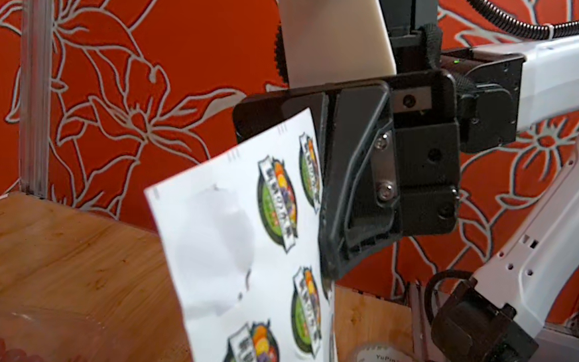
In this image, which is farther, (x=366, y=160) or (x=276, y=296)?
(x=366, y=160)

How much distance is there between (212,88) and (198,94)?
0.028 m

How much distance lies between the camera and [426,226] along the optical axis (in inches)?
8.28

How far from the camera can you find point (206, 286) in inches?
3.42

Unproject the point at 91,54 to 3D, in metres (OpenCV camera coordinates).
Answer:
(-0.352, -0.213, 0.816)

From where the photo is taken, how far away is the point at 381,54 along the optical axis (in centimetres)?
19.7

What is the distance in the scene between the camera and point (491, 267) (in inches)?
16.83

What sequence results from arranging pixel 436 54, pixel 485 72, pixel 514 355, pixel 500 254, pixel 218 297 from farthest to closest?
pixel 500 254
pixel 514 355
pixel 485 72
pixel 436 54
pixel 218 297

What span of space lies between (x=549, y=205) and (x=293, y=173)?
1.265 feet

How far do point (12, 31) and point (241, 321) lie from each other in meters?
0.863

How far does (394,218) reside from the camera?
0.197m

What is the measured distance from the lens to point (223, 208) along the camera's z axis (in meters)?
0.093

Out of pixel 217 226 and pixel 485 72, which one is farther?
pixel 485 72

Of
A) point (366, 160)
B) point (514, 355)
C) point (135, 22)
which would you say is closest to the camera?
point (366, 160)

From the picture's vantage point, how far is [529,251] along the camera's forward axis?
1.344 feet

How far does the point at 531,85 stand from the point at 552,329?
0.568 m

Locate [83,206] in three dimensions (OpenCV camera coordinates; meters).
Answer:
(-0.404, 0.048, 0.896)

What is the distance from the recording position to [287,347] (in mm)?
110

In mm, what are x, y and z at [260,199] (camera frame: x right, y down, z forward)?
(-6, 4, 105)

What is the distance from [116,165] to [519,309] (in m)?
0.721

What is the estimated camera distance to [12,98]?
80.9 cm

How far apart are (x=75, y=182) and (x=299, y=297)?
877 mm

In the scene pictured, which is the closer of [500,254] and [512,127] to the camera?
[512,127]
